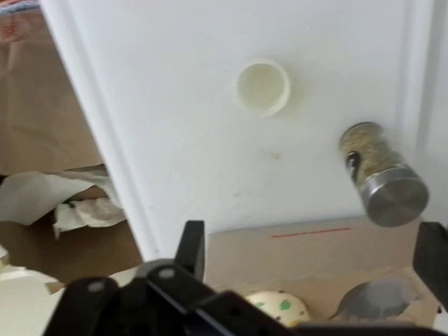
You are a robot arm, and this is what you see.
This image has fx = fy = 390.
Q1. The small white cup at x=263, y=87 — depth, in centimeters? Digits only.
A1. 32.4

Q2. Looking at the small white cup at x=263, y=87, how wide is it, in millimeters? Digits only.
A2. 45

